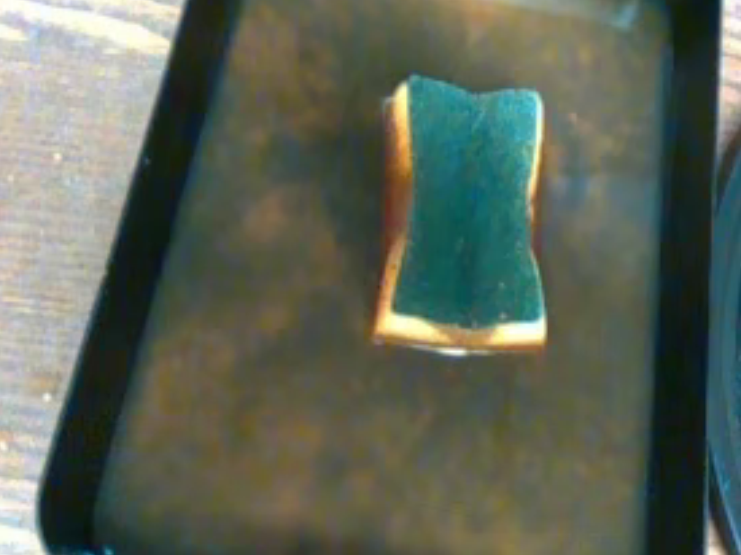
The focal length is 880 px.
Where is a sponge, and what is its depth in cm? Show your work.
Pixel: (462, 278)
Edges: (459, 352), (469, 96)
Size in pixels = √((469 − 459)² + (352 − 96)²) = 256 px
Physical size ≈ 8.9 cm
Distance = focal length × physical size / size in pixels = 880 × 8.9 / 256 = 30.6 cm
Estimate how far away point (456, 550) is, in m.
0.278
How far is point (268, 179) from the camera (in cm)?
30.9
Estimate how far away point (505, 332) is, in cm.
27.9
